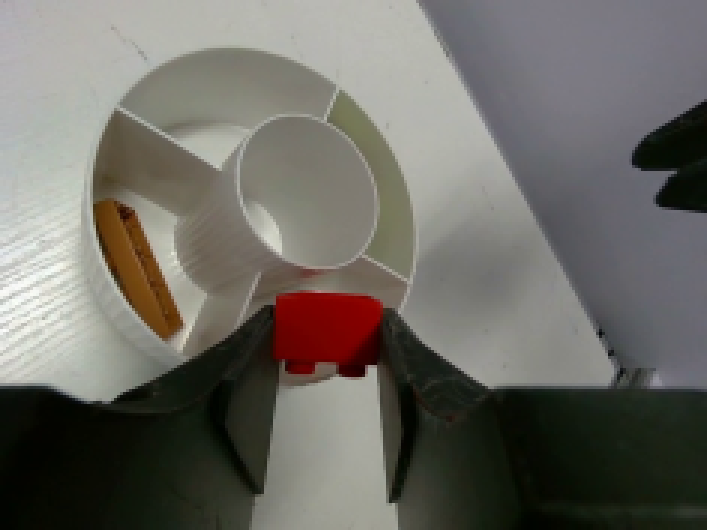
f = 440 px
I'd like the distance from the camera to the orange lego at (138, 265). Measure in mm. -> 178 millimetres
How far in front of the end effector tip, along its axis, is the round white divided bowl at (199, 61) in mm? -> 101 millimetres
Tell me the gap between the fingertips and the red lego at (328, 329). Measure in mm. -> 19 millimetres
